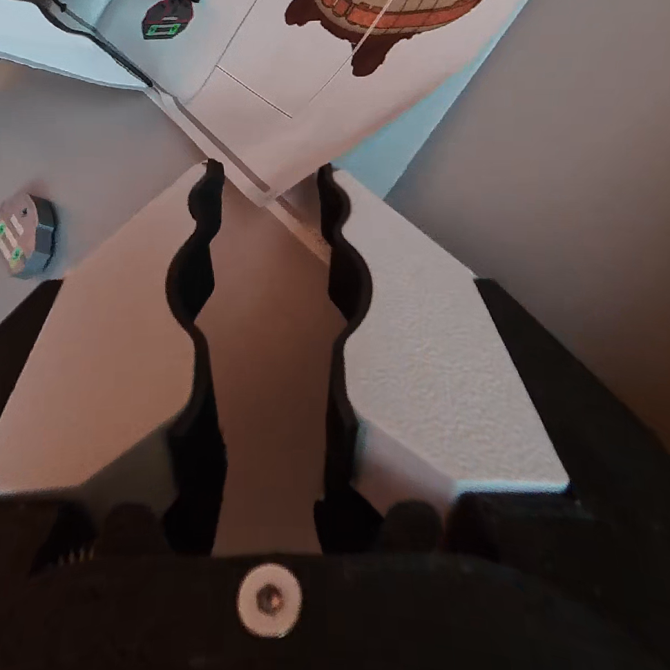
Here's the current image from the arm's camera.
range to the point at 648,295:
12 cm
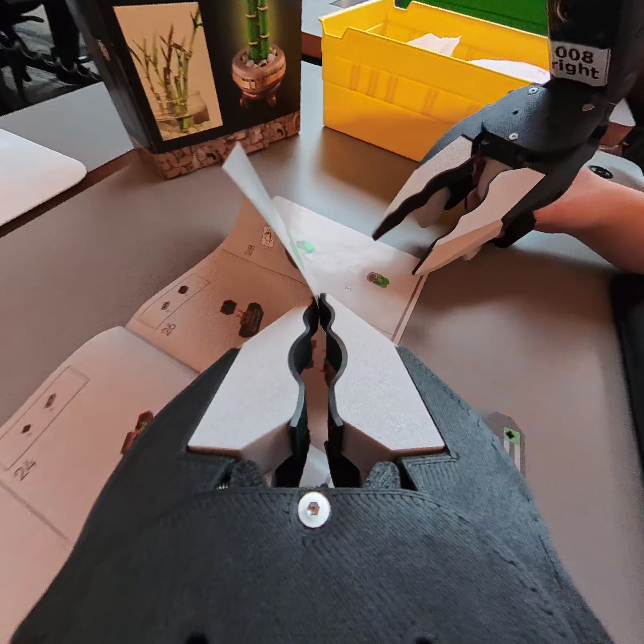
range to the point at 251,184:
12 cm
